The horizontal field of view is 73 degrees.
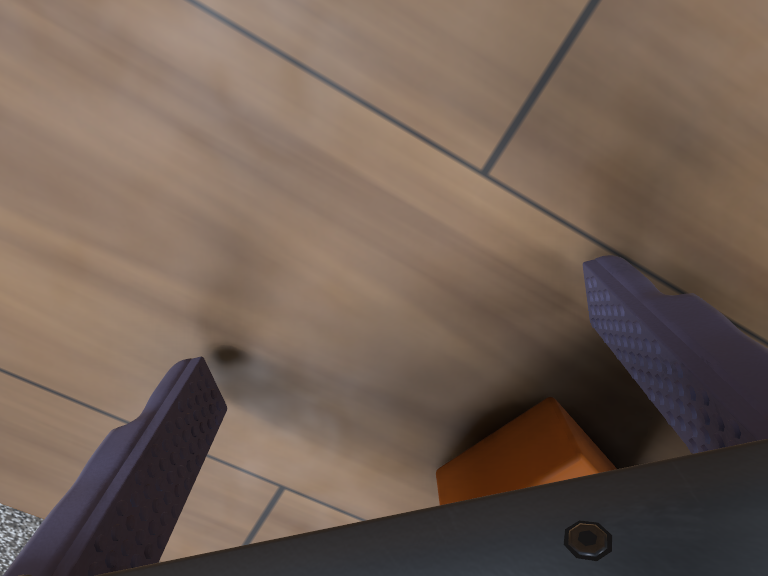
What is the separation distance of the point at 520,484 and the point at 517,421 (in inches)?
0.98

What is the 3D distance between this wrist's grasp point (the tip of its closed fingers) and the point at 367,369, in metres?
0.022

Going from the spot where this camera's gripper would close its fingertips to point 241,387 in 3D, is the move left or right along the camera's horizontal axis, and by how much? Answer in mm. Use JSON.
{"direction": "left", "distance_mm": 50}

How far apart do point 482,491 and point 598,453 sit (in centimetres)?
4.2

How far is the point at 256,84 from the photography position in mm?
134

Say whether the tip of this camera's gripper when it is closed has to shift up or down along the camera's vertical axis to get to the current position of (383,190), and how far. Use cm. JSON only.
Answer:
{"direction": "up", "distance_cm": 4.2}

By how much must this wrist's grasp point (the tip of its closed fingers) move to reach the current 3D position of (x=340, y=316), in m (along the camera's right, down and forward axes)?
(-0.016, -0.006, 0.009)

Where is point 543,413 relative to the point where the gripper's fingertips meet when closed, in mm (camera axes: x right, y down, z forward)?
(49, 25, 16)

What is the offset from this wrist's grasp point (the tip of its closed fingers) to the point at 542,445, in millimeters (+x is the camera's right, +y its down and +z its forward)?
(45, 33, 6)

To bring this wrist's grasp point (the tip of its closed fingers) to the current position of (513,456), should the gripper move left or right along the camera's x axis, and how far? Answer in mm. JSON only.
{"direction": "right", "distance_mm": 38}

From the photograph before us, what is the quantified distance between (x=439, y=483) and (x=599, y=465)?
0.171 ft

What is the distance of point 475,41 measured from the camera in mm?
130

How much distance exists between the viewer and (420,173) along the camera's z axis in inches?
5.66

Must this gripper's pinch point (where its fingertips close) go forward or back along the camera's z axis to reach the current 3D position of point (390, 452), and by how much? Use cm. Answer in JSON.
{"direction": "forward", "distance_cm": 3.1}

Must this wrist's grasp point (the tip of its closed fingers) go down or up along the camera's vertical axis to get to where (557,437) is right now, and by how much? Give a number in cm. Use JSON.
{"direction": "down", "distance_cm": 3.0}

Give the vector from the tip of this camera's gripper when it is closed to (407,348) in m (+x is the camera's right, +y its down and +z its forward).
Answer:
(0.005, 0.004, 0.014)

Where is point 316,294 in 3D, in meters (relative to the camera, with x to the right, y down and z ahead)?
(-0.021, 0.002, 0.158)

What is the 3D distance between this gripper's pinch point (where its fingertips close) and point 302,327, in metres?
0.030

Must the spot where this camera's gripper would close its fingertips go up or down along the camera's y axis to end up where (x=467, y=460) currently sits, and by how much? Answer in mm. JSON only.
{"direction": "down", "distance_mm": 43}

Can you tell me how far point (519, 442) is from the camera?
0.543 feet
